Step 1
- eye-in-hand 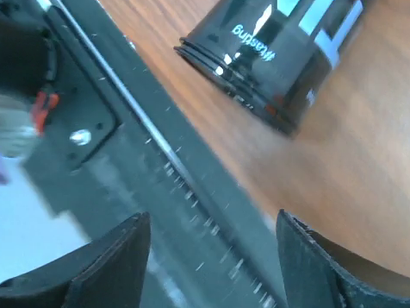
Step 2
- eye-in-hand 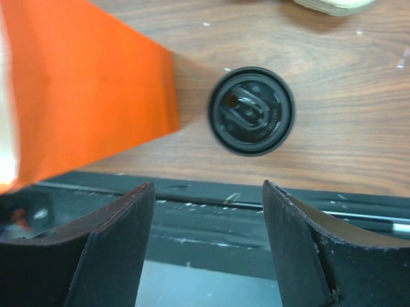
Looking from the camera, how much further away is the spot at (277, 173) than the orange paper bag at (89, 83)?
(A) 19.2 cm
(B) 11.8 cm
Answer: (A)
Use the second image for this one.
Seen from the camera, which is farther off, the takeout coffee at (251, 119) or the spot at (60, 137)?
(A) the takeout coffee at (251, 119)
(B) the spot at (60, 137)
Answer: (A)
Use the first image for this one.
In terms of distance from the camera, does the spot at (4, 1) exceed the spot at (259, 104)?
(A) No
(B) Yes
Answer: (B)
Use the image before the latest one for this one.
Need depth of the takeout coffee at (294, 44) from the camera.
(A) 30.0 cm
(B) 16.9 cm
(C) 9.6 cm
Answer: (B)
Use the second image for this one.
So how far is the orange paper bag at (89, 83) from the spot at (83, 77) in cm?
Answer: 0.7 cm
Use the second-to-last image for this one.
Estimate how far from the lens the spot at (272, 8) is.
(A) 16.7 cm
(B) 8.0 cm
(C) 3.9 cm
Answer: (A)
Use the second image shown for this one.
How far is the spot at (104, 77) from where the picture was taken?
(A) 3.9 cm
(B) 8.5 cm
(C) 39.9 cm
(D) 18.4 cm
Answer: (D)
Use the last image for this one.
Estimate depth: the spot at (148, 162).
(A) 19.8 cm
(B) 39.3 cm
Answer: (B)
